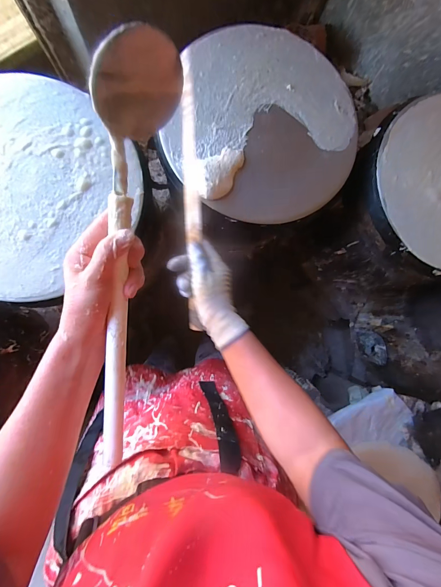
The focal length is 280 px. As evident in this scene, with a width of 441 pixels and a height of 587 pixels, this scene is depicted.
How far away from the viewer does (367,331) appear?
949 mm

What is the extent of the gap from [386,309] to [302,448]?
719 millimetres

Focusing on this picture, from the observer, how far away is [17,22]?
0.755 metres

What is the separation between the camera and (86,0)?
1.901ft

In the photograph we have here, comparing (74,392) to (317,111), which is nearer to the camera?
(74,392)

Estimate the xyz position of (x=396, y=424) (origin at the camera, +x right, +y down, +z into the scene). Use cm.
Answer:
(46.8, 34.7, 74.1)

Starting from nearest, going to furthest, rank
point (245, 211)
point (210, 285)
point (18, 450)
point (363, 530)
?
point (363, 530) → point (18, 450) → point (210, 285) → point (245, 211)

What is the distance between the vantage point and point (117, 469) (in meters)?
0.381

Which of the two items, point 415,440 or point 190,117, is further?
point 415,440

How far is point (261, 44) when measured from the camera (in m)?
0.512

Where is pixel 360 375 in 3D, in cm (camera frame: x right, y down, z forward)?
(56.2, 32.6, 112.1)

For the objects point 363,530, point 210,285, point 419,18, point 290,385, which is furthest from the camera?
point 419,18

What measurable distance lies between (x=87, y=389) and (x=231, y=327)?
184 mm

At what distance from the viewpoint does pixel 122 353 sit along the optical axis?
290 millimetres

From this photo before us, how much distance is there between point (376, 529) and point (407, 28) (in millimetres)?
1031

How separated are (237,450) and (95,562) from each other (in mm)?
212

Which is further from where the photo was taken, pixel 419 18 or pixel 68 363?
pixel 419 18

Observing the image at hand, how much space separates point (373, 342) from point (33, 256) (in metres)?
0.948

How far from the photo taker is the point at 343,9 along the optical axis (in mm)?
782

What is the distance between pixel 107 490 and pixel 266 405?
223 millimetres

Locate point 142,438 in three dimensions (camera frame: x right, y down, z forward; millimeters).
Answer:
(-110, 206, 413)

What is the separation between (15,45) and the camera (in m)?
0.804

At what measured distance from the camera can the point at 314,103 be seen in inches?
20.33
